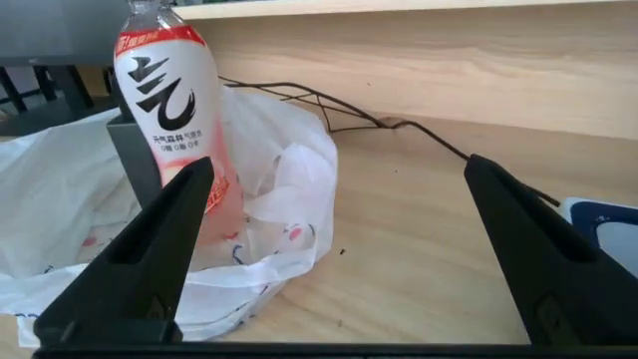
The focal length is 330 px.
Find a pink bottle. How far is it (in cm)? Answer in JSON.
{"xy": [164, 63], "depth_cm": 20.7}
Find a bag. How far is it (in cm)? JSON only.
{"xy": [70, 205], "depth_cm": 32.5}
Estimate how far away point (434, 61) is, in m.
0.460
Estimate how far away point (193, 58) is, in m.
0.219
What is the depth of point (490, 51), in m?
0.421
